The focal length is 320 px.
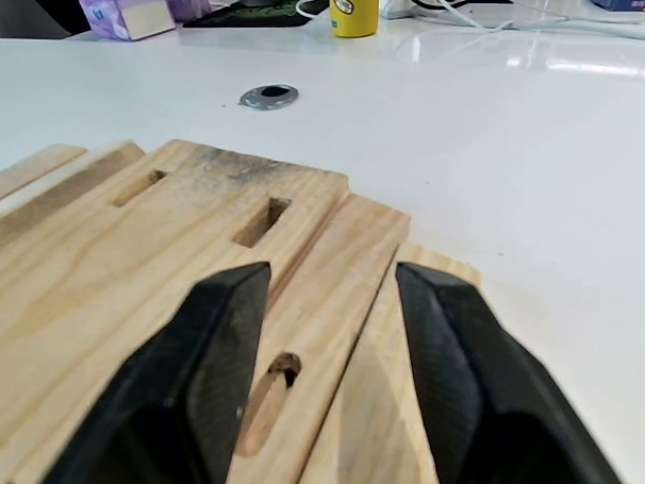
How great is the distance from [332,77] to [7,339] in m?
0.357

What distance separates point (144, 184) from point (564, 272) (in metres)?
0.230

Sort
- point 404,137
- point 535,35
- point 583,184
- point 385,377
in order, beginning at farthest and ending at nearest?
point 535,35 → point 404,137 → point 583,184 → point 385,377

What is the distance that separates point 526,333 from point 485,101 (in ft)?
0.769

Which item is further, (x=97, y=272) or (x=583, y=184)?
(x=583, y=184)

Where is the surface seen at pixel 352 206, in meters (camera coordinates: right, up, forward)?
(0.016, 0.018, 0.167)

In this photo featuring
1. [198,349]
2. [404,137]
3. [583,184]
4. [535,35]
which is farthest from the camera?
[535,35]

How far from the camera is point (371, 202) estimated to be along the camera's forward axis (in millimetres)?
168

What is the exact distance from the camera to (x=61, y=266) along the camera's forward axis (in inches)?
5.70

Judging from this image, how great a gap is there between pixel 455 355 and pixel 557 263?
0.432 ft

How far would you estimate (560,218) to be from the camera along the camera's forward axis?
0.178 metres

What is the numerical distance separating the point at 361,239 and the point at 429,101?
0.699 ft

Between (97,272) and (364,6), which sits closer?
(97,272)

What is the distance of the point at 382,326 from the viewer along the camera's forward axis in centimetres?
11.6

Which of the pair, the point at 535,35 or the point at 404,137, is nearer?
the point at 404,137

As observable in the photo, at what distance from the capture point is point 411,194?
0.205m

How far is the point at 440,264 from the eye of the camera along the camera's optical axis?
13.4 cm

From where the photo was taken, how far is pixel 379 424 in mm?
92

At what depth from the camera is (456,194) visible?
0.201m

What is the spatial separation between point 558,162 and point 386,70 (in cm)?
22.3

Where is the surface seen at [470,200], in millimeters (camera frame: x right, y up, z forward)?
(89, 25, 195)

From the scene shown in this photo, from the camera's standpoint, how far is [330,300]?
0.126 meters

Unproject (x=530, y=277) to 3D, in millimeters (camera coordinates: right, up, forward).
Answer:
(98, -17, 152)
